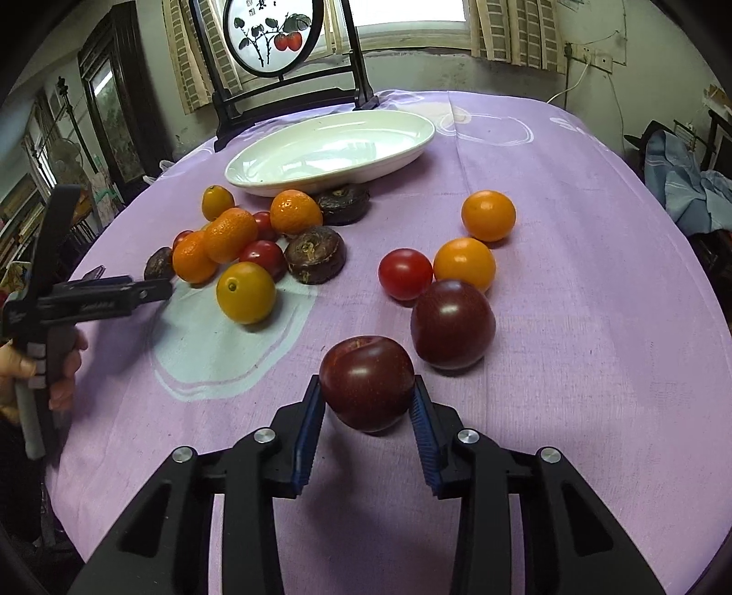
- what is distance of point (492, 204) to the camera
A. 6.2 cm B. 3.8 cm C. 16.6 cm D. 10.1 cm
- C
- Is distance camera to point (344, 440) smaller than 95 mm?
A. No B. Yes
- A
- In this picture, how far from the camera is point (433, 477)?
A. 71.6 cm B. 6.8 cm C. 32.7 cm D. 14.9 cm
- B
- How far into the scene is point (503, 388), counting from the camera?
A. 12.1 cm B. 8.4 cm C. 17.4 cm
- A
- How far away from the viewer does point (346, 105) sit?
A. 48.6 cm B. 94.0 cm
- A
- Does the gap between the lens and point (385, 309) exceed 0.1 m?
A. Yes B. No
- A
